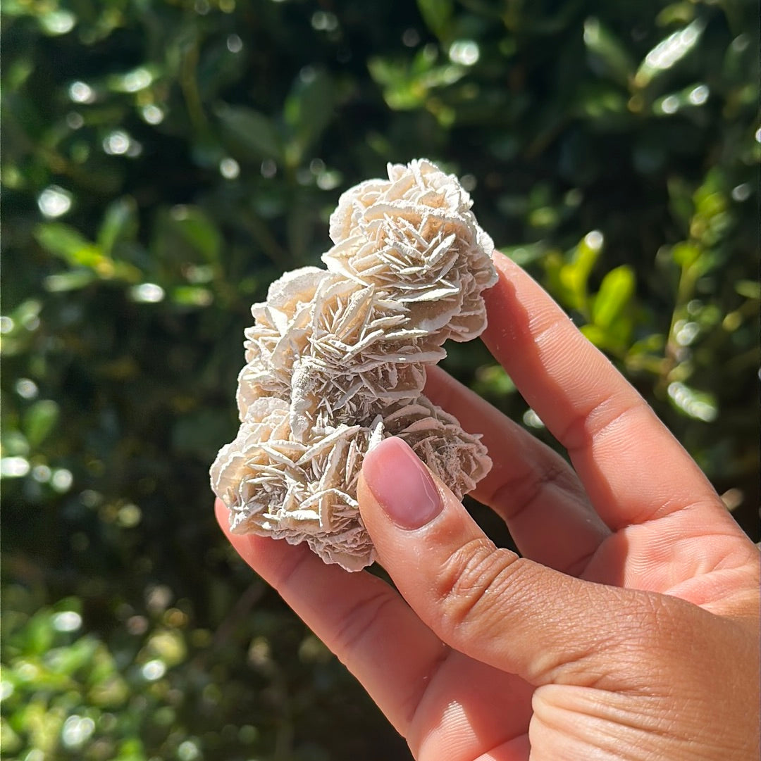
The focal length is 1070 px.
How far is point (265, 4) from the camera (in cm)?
24.1
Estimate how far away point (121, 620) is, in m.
0.29
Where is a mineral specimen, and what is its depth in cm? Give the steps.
Position in the image: (357, 363)
Endpoints: (278, 536), (442, 174)
Span in the image = √((442 - 278)² + (536 - 174)²) = 397 px
Actual span ≈ 7.5 cm
Distance from the camera = focal length · actual span / span in the image = 1070 · 7.5 / 397 = 20.2 cm
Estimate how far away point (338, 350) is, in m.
0.20
